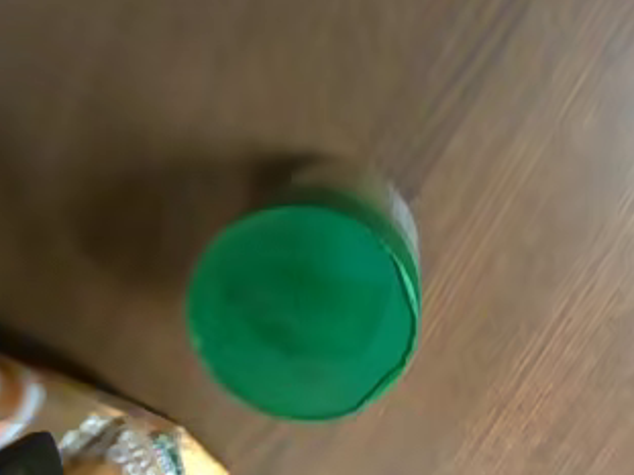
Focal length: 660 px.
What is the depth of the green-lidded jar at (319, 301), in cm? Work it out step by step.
Actual span ≈ 6.3 cm
Endpoints: (250, 214), (388, 388)
Span in the image = √((388 − 250)² + (388 − 214)²) = 222 px
Depth = focal length × actual span / span in the image = 660 × 6.3 / 222 = 18.7 cm
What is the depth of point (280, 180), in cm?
26.2
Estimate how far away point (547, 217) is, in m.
0.266
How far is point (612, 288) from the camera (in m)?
0.274
